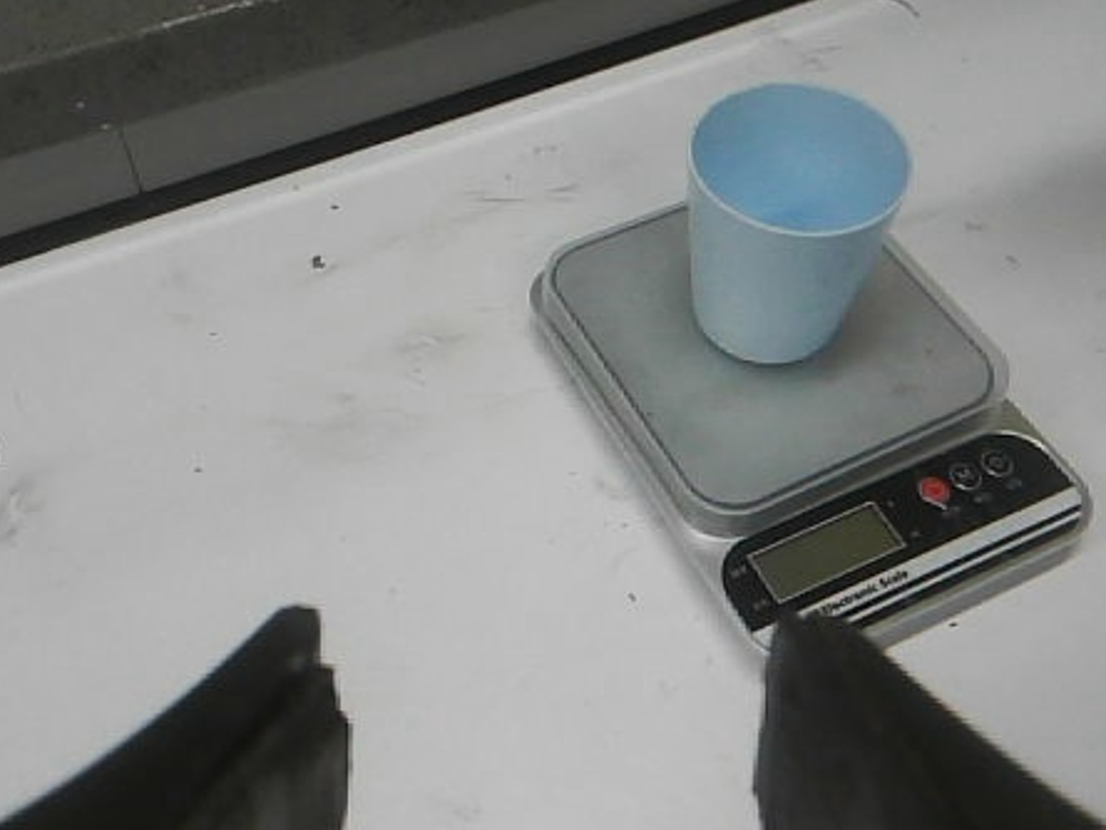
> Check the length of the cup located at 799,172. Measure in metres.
0.098 m
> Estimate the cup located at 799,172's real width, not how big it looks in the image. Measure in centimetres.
6.7 cm
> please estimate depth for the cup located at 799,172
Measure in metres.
0.442 m
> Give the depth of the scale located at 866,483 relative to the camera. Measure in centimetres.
44.8 cm
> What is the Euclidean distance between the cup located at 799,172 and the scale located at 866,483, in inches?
4.6 in
